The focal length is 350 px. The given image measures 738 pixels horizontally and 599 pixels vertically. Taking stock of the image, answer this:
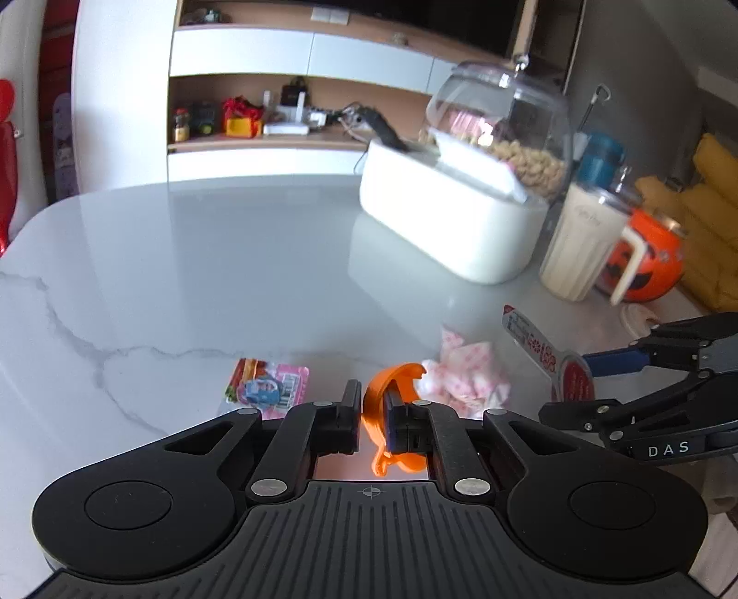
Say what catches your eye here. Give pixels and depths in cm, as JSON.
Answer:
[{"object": "tabletop", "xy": [207, 267], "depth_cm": 29.6}]

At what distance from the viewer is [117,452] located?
141mm

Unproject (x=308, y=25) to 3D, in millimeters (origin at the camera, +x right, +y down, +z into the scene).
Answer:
(-244, -1138, 1036)

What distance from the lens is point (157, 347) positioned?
209mm

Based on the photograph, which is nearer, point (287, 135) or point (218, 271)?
point (218, 271)

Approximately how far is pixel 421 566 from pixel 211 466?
4.7cm

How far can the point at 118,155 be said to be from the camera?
1041mm

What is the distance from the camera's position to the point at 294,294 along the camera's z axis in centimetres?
29.0

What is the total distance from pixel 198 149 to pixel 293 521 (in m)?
1.49

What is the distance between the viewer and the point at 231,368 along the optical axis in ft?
0.70

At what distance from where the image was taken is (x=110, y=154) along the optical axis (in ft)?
3.36

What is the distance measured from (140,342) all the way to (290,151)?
131.9 cm

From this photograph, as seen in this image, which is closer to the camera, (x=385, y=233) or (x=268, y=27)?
(x=385, y=233)

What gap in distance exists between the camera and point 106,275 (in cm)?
25.4

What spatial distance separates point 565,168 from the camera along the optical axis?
0.39 meters

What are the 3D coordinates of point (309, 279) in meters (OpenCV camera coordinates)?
(-0.054, -0.024, 0.312)

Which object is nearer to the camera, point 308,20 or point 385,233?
point 385,233

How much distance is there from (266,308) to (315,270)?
0.243ft
